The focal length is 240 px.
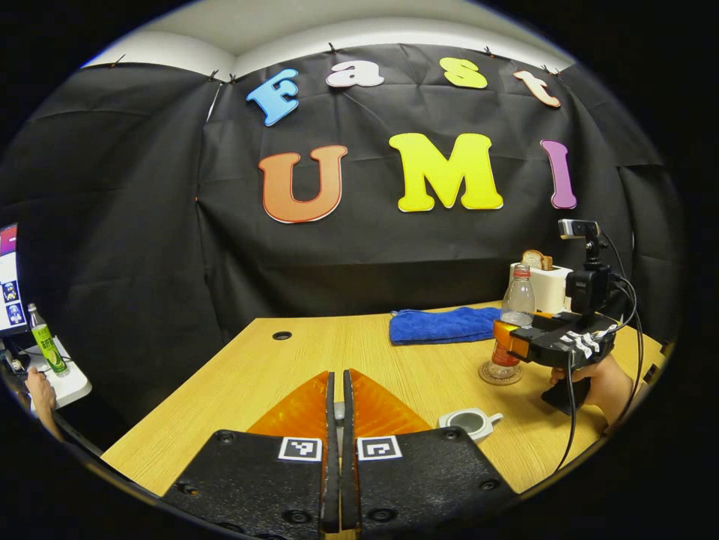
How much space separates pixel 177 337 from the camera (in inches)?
22.60

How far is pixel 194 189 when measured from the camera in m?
0.66

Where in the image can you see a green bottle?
(45,345)

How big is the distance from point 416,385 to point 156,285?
0.74 m

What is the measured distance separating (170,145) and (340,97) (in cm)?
64.7

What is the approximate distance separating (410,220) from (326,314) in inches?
16.19

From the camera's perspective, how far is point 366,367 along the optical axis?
1.391 feet

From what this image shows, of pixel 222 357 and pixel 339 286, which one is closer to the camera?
pixel 222 357

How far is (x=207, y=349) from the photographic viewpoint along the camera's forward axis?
0.67m

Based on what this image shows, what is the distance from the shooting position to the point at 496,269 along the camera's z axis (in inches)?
26.08

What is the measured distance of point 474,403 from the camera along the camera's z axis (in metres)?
0.28

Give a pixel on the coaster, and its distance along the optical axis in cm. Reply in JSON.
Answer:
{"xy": [485, 375], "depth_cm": 34.5}

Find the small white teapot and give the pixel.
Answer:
[471, 422]

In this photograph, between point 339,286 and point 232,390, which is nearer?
point 232,390

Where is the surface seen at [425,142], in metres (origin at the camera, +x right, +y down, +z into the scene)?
(0.219, -0.456, 0.638)

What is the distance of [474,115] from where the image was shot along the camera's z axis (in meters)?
0.60

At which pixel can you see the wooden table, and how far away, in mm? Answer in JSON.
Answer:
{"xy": [283, 374], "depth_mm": 391}

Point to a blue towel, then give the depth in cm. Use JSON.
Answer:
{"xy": [443, 325], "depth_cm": 52.8}

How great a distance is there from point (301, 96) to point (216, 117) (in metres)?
0.37

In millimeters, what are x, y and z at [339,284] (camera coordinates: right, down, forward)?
(-59, 50, 710)

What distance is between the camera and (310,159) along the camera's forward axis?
69.1cm

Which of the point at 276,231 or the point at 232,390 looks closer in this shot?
the point at 232,390
